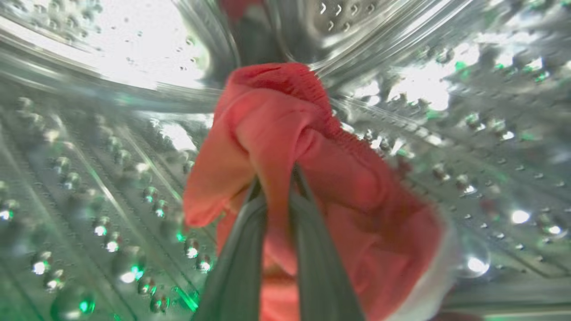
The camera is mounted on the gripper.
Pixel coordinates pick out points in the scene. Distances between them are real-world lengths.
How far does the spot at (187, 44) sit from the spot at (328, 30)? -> About 0.162 metres, straight-line.
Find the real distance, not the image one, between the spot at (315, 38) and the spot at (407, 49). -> 0.102 metres or so.
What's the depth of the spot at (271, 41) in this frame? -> I'd say 0.257 metres.
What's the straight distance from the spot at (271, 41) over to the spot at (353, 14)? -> Close to 0.094 metres.
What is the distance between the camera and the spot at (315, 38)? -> About 0.258 metres from the camera.
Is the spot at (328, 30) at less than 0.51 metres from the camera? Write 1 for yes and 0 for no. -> 1
